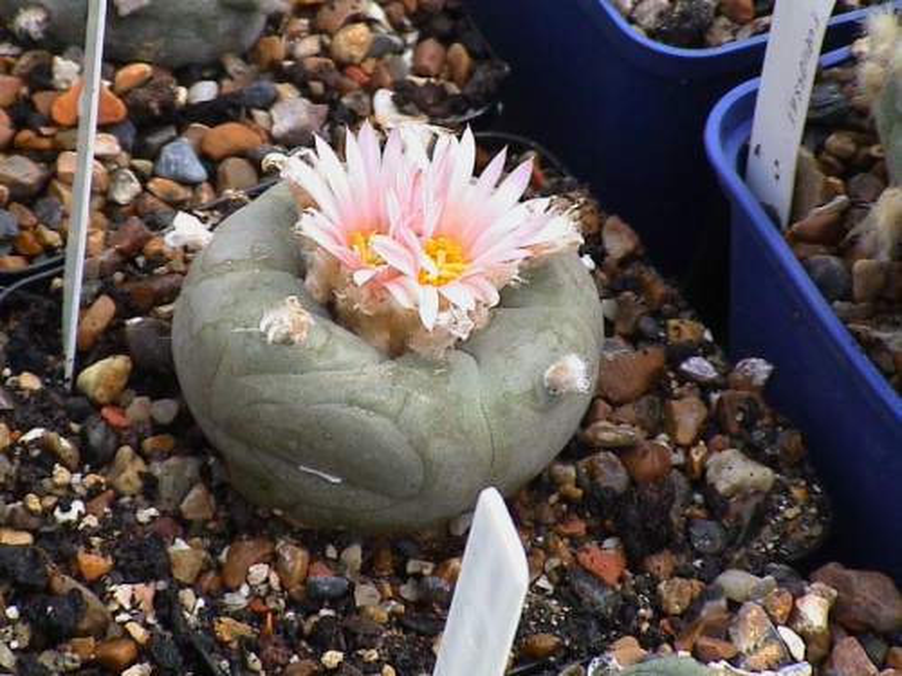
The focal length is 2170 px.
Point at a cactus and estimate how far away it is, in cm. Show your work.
Position in the image: (368, 399)
Edge pixels: (174, 352), (578, 417)
Size in the image = sqrt((578 - 174)^2 + (417 - 352)^2) = 409 px
Real size: about 7.3 cm
Distance = focal length * real size / size in the image = 2170 * 7.3 / 409 = 38.7 cm
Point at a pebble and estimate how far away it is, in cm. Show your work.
Position in the image: (71, 101)
Edge pixels: (53, 107), (127, 109)
Size in the image = sqrt((127 - 53)^2 + (109 - 107)^2) = 74 px
Real size: about 1.6 cm
Distance = focal length * real size / size in the image = 2170 * 1.6 / 74 = 46.9 cm
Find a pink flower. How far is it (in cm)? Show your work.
Position in the image: (417, 231)
Edge pixels: (305, 210), (572, 249)
Size in the image = sqrt((572 - 305)^2 + (249 - 210)^2) = 270 px
Real size: about 4.9 cm
Distance = focal length * real size / size in the image = 2170 * 4.9 / 270 = 39.4 cm
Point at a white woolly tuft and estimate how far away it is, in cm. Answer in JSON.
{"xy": [285, 323], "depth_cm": 37.5}
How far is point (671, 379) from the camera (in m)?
0.458
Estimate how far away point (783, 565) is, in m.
0.425
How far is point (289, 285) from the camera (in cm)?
39.7
